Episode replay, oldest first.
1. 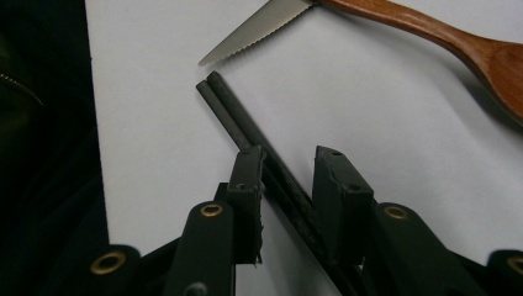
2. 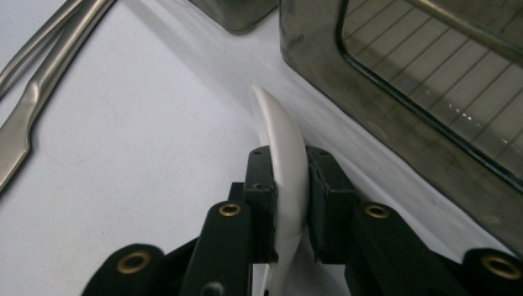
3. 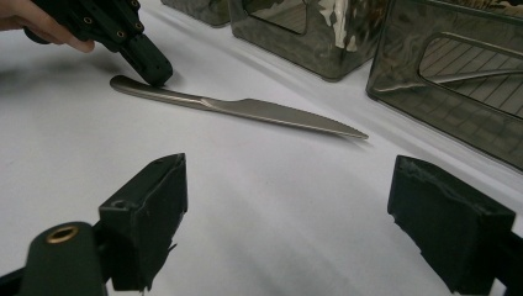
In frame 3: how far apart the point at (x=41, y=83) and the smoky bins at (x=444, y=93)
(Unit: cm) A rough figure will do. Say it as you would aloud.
thirty-five centimetres
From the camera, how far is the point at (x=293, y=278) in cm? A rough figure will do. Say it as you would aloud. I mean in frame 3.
thirteen centimetres
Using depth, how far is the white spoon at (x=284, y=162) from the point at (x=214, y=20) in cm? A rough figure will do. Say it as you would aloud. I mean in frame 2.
eleven centimetres
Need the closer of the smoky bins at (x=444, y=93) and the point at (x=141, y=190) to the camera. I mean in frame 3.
the point at (x=141, y=190)
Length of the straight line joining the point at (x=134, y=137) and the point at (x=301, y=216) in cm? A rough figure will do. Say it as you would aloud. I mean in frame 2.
nine centimetres
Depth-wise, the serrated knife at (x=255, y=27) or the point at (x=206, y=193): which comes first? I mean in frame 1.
the point at (x=206, y=193)
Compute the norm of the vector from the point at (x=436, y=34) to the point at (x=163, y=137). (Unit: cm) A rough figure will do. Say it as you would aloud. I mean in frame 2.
fourteen centimetres
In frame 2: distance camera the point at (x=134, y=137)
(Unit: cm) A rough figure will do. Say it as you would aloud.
thirteen centimetres
